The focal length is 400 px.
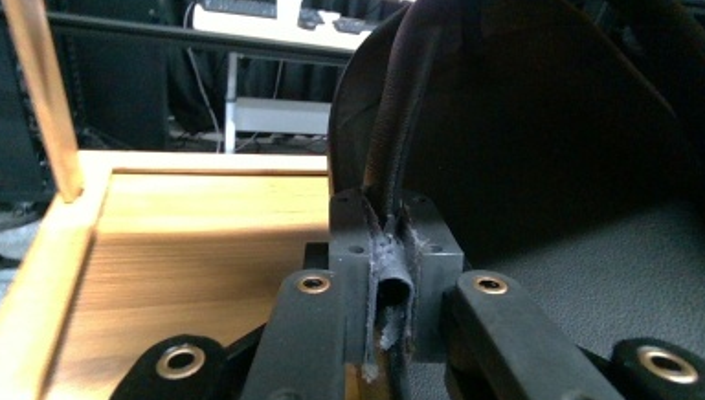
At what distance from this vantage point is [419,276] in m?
0.079

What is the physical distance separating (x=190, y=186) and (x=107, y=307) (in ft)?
0.301

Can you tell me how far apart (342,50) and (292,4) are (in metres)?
0.239

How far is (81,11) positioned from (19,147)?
0.551 m

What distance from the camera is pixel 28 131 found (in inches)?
50.14

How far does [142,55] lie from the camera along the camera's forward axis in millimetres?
1411

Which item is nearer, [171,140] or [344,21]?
[344,21]

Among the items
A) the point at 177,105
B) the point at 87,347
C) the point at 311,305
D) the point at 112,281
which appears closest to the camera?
the point at 311,305

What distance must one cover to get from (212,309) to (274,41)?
1.056 m

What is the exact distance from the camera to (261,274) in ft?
0.572

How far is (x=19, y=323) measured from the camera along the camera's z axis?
0.127 meters

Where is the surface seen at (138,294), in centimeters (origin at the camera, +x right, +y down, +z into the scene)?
(-8.3, 3.7, 15.1)

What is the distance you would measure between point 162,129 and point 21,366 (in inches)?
63.09

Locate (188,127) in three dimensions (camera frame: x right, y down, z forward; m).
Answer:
(-0.847, -0.373, 2.031)

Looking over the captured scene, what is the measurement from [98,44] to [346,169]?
1.728m

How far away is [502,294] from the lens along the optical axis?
0.070 metres

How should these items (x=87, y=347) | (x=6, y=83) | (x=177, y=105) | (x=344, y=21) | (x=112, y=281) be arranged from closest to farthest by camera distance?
(x=87, y=347) < (x=112, y=281) < (x=6, y=83) < (x=344, y=21) < (x=177, y=105)

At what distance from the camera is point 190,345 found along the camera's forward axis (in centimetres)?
6.0

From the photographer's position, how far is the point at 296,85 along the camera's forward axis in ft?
6.735

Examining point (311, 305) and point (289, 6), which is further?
point (289, 6)

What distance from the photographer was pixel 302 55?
112.2 centimetres

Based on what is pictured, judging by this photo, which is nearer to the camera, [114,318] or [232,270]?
[114,318]

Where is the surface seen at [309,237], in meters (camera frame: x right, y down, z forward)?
(-0.022, 0.019, 0.203)
